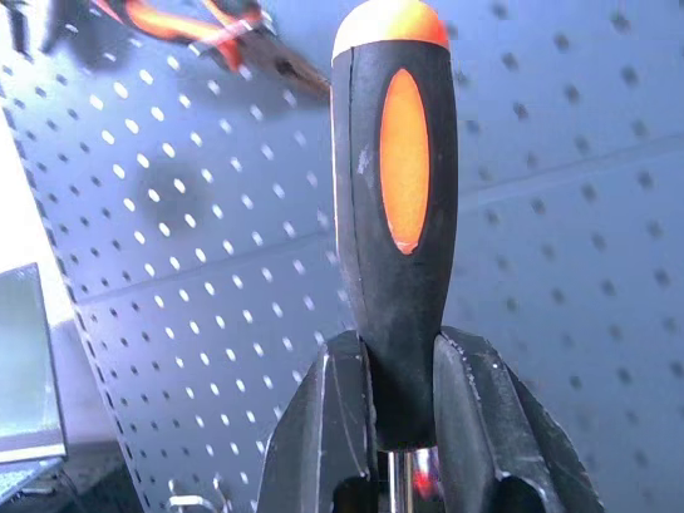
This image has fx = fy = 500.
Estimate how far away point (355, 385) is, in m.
0.08
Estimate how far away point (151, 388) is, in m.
0.41
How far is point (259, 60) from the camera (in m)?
0.29
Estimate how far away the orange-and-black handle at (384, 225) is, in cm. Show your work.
Actual size ≈ 2.3 cm
Edge pixels: (336, 225), (454, 225)
Size in pixels = 454 − 336 = 118 px
Depth = focal length × actual size / size in pixels = 500 × 2.3 / 118 = 9.7 cm
